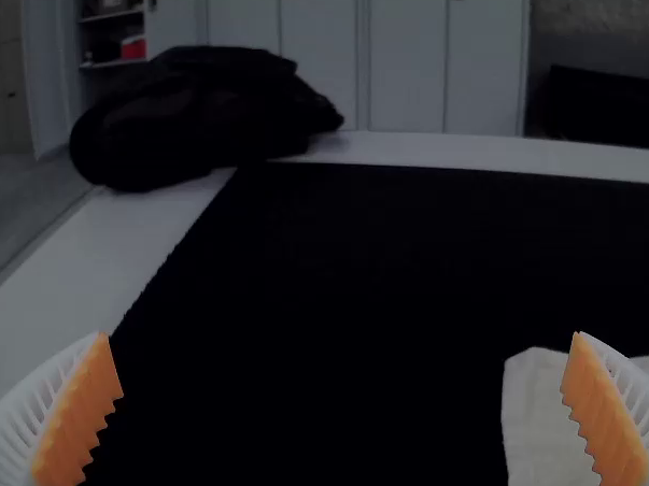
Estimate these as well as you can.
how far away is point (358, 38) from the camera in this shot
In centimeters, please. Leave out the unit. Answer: 320.7
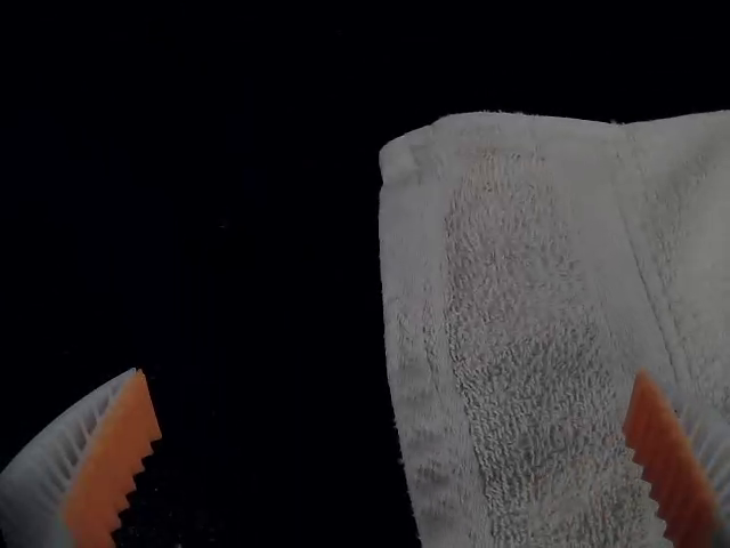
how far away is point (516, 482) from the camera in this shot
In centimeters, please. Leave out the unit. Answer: 15.6
